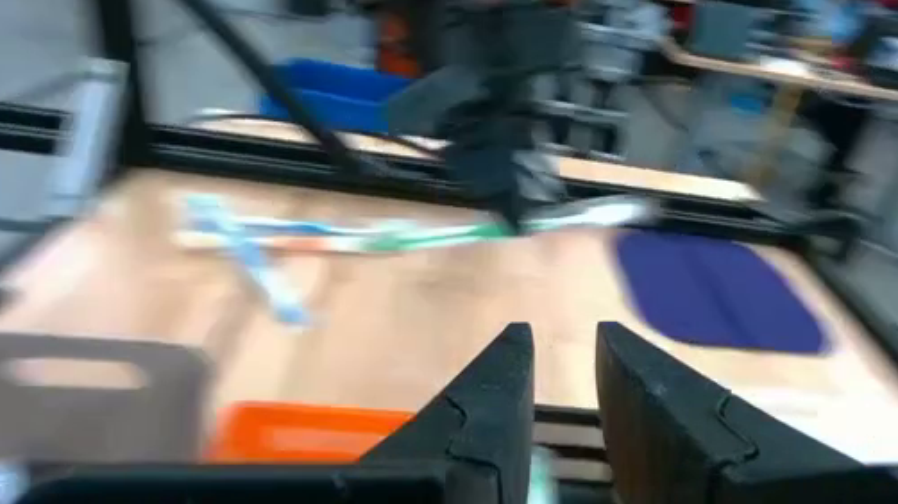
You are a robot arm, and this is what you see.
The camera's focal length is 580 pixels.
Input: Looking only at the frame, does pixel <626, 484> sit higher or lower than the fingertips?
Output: Pixel <626, 484> is lower in the frame.
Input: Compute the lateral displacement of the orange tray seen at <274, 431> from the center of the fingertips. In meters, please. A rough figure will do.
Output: Something like 0.13 meters left.
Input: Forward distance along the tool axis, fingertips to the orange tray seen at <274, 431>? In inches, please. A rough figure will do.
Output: Still 6 inches.
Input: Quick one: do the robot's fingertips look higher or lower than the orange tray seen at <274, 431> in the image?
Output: The robot's fingertips are higher in the image.
